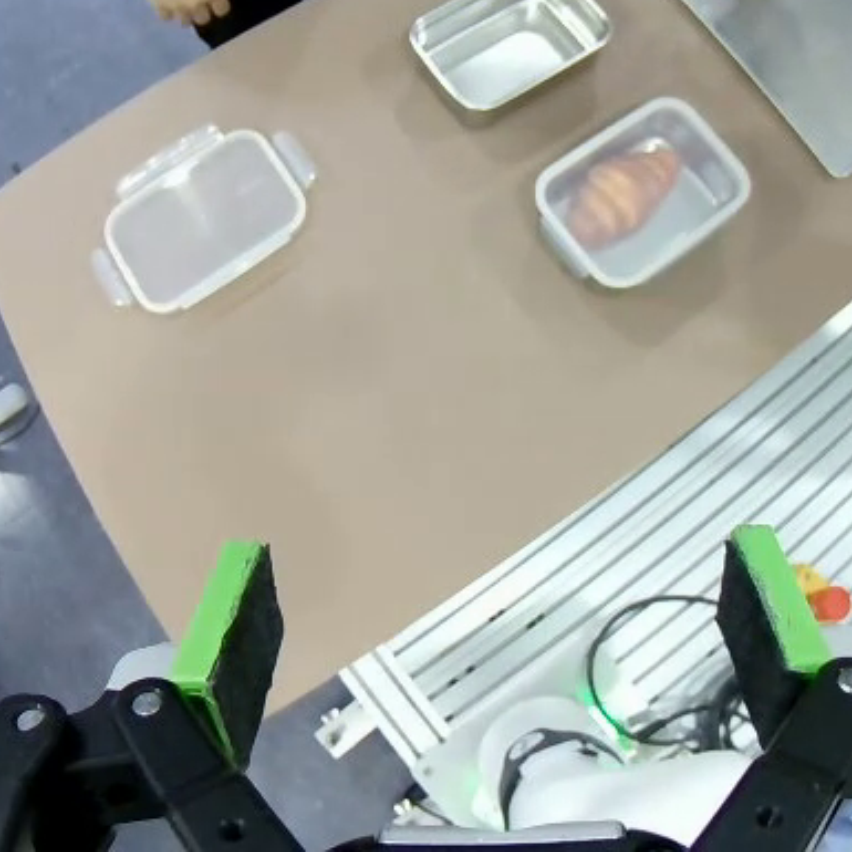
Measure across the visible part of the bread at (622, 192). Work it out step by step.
True span ≈ 7.3 cm
Endpoints: (595, 165), (649, 218)
Span in pixels = sqrt((649 - 595)^2 + (218 - 165)^2) = 76 px
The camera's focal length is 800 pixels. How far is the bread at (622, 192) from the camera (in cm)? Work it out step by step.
Distance = focal length * true span / span in pixels = 800 * 7.3 / 76 = 76.8 cm
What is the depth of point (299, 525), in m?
0.682
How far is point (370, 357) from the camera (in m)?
0.721
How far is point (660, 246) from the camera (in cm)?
77.0
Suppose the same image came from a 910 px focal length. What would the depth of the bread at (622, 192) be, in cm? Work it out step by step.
Distance = focal length * true span / span in pixels = 910 * 7.3 / 76 = 87.4 cm
